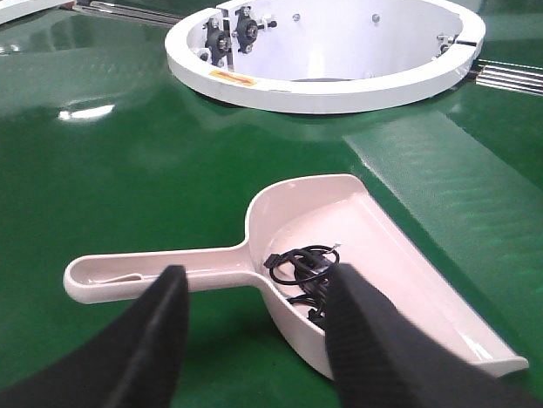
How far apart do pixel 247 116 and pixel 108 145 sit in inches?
7.74

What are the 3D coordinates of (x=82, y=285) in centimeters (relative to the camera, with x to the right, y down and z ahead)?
(-11.5, 4.9, 26.4)

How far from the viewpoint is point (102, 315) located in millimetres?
361

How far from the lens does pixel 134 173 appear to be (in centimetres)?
52.0

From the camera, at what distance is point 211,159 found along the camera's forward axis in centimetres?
53.9

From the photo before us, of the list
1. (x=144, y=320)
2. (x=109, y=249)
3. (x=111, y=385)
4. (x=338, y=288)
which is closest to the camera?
(x=111, y=385)

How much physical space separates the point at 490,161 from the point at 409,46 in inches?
22.44

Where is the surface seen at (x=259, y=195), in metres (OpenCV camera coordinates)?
(-0.011, -0.007, 0.386)

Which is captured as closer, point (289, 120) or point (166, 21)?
point (289, 120)

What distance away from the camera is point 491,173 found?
0.502 m

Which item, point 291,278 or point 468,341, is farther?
point 291,278

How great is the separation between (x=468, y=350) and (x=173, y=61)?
601 millimetres

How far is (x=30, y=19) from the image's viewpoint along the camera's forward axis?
3.496ft

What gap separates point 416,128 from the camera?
1.921 feet

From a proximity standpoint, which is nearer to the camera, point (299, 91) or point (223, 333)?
point (223, 333)

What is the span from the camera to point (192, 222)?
449 millimetres

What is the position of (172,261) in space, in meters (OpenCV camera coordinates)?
(-0.069, 0.040, 0.301)

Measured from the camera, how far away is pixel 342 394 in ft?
0.376

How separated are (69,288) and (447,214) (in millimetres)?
358

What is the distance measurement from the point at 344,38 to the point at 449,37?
1.065 feet

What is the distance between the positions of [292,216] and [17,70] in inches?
26.39

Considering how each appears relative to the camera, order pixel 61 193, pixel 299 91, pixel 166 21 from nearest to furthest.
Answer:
pixel 61 193, pixel 299 91, pixel 166 21

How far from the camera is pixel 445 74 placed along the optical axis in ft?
2.106
